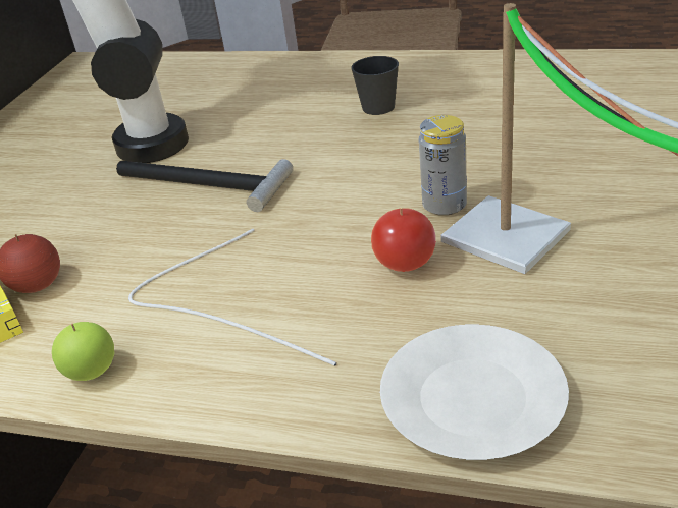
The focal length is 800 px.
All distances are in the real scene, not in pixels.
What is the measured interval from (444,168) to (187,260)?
36.7 centimetres

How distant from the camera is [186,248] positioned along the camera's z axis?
111.3 cm

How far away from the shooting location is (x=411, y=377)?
0.850 meters

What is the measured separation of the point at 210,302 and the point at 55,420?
23.6 cm

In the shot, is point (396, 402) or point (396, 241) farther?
point (396, 241)

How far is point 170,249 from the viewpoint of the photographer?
43.89 inches

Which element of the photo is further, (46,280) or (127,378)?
(46,280)

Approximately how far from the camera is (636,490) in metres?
0.718

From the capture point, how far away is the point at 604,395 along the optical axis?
0.812 metres

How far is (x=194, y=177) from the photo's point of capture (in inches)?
48.63

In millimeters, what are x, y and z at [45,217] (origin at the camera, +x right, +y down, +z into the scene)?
(-451, -56, 1225)

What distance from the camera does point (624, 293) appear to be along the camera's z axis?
0.935 m

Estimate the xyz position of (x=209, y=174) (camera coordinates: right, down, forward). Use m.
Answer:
(-0.199, -0.122, 1.227)

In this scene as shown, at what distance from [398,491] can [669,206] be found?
36.75 inches

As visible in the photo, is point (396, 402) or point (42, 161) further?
point (42, 161)

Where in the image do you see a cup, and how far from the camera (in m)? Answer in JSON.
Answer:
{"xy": [376, 86], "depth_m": 1.338}

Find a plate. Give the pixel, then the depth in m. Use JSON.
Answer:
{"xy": [474, 392], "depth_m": 0.830}

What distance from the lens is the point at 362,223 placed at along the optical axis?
1.115 metres

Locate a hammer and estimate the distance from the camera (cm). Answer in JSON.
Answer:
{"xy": [214, 178], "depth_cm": 122.3}

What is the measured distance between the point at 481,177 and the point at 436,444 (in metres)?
0.520
